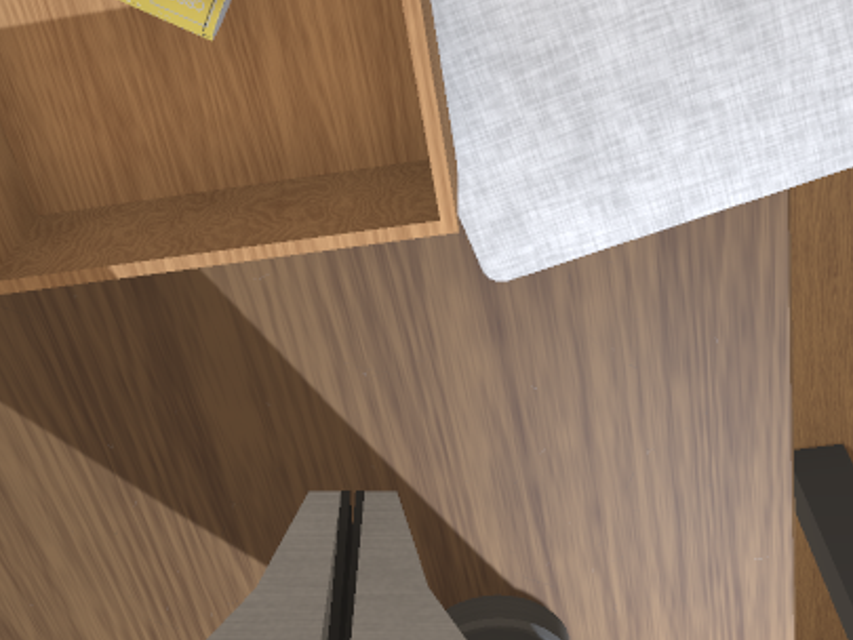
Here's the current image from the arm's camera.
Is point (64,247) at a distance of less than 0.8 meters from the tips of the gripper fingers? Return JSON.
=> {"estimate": true}
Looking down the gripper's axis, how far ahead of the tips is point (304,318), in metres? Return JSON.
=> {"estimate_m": 0.316}
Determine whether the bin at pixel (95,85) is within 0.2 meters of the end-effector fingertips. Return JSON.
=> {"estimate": false}
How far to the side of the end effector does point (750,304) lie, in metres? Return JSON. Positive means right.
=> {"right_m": 0.174}
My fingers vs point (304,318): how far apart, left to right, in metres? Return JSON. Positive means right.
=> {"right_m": -0.047}
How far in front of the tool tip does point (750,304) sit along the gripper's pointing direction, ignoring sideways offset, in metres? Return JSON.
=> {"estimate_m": 0.311}
